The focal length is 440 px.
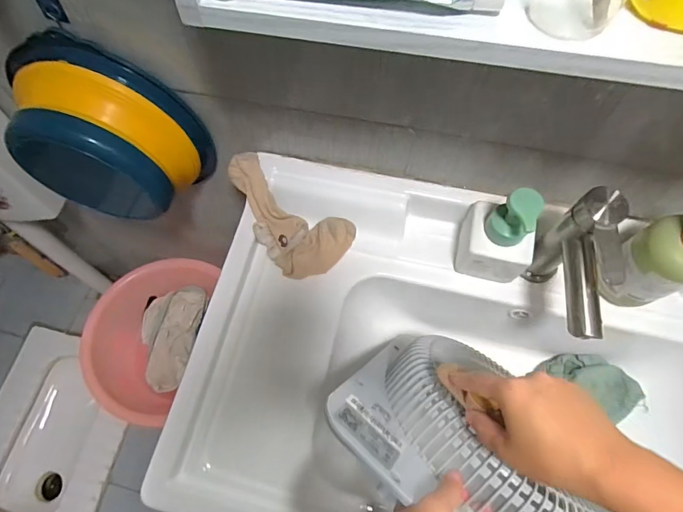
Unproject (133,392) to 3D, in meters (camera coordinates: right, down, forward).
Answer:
(-0.490, 0.321, 0.992)

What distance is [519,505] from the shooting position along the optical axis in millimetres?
373

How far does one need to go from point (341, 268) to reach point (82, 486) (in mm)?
1052

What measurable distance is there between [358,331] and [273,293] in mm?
133

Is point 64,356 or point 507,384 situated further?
point 64,356

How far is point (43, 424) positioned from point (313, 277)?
1.190 m

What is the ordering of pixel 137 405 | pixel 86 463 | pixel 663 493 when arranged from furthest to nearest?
pixel 86 463 > pixel 137 405 > pixel 663 493

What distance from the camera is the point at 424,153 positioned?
1.830ft

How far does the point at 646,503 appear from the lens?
0.850 ft

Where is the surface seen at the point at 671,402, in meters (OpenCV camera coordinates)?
(0.422, 0.189, 0.600)

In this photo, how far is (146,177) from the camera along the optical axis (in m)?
0.563

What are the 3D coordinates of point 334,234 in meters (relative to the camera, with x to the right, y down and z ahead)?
(-0.011, -0.029, 0.595)

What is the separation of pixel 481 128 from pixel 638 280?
0.247 meters

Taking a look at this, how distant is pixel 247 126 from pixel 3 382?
1233 millimetres

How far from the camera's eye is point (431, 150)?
1.808 ft

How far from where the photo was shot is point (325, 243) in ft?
1.975

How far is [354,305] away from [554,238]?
25.7 cm

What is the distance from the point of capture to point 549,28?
29.2 cm

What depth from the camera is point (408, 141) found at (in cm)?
54.5

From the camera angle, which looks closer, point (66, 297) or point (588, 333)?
point (588, 333)

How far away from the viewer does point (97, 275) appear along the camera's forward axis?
1.333 meters

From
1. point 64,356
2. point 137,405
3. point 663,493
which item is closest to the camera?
point 663,493

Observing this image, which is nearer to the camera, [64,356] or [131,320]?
[131,320]
